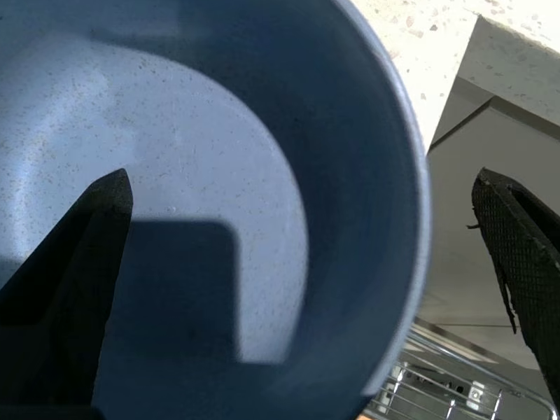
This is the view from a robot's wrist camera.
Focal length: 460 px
range the light-blue bowl @ (31, 124) to pixel (23, 220) = 3.0 cm
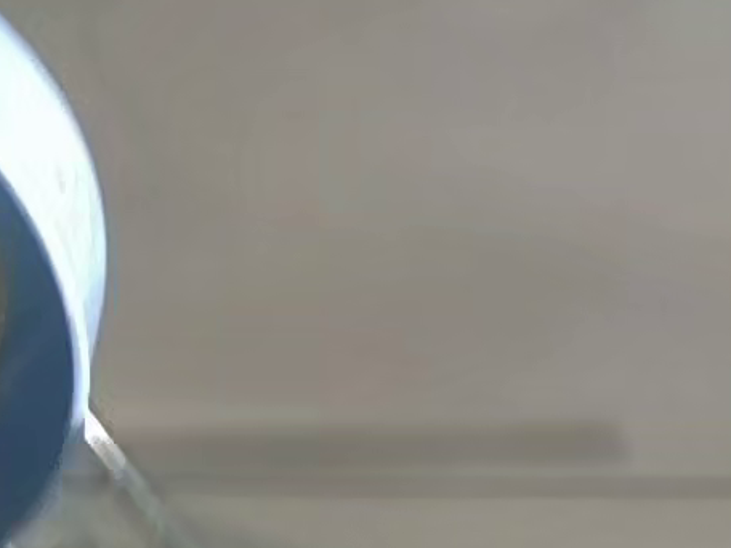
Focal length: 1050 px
range pixel (674, 369) to pixel (475, 290) = 6.0 cm
